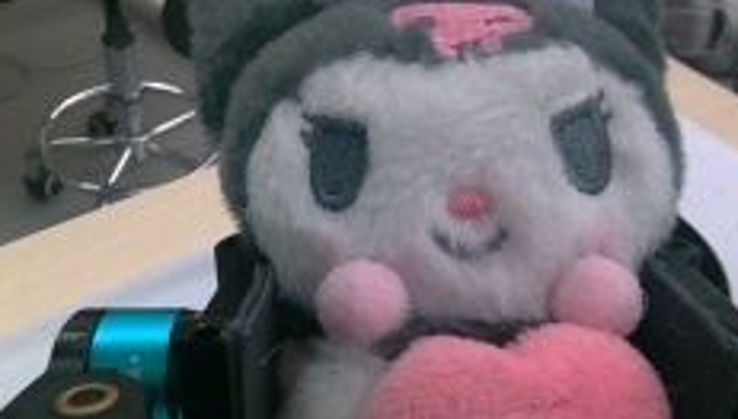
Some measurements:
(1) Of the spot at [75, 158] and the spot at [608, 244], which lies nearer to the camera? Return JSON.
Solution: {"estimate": "spot at [608, 244]"}
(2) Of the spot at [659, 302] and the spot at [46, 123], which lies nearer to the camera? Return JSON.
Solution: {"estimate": "spot at [659, 302]"}
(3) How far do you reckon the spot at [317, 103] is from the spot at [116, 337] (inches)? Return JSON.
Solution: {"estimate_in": 1.5}
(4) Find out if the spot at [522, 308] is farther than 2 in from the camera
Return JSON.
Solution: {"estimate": true}
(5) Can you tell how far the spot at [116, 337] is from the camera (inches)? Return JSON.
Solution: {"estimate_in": 3.3}
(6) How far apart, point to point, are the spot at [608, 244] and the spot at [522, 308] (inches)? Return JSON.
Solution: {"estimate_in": 0.5}
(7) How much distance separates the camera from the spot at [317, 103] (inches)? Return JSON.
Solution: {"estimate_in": 3.5}
